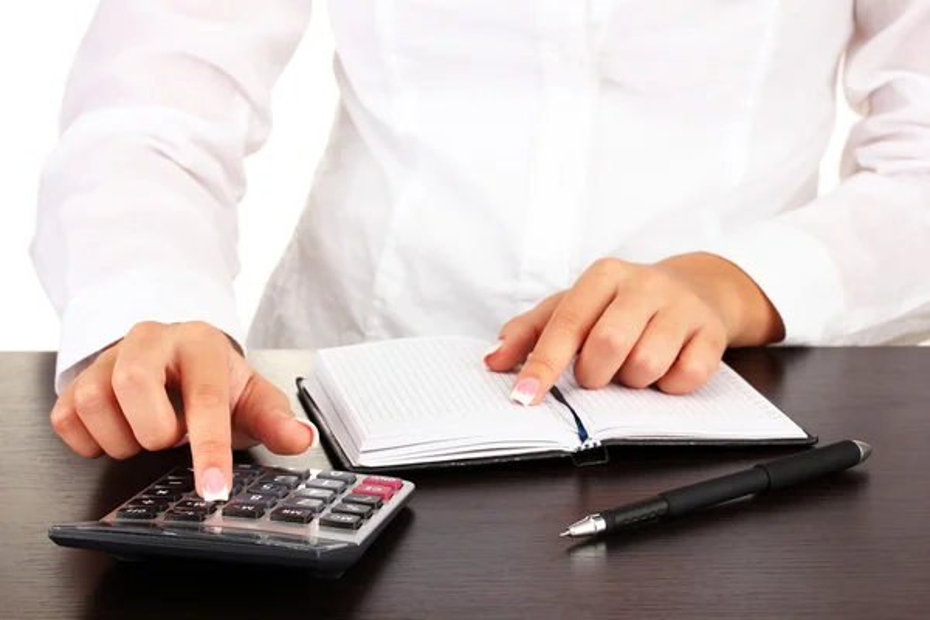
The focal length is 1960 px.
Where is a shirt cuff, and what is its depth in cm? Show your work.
Pixel: (135, 307)
Edges: (61, 335), (231, 287)
Span in the image = √((231 − 61)² + (335 − 287)²) = 177 px
True span ≈ 8.8 cm
Depth = focal length × true span / span in the image = 1960 × 8.8 / 177 = 97.4 cm
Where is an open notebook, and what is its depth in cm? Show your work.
Pixel: (493, 425)
Edges: (303, 402), (814, 439)
Span in the image = √((814 − 303)² + (439 − 402)²) = 512 px
True span ≈ 24.0 cm
Depth = focal length × true span / span in the image = 1960 × 24.0 / 512 = 91.9 cm
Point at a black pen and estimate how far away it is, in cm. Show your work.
Pixel: (726, 487)
Edges: (561, 533), (868, 447)
Span in the image = √((868 − 561)² + (533 − 447)²) = 319 px
True span ≈ 13.7 cm
Depth = focal length × true span / span in the image = 1960 × 13.7 / 319 = 84.2 cm
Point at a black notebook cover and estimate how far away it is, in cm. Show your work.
Pixel: (487, 461)
Edges: (320, 442), (812, 442)
Span in the image = 812 − 320 = 492 px
True span ≈ 22.8 cm
Depth = focal length × true span / span in the image = 1960 × 22.8 / 492 = 90.8 cm
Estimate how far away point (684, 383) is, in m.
0.961
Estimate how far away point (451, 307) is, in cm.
126.7
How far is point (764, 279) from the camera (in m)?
1.122
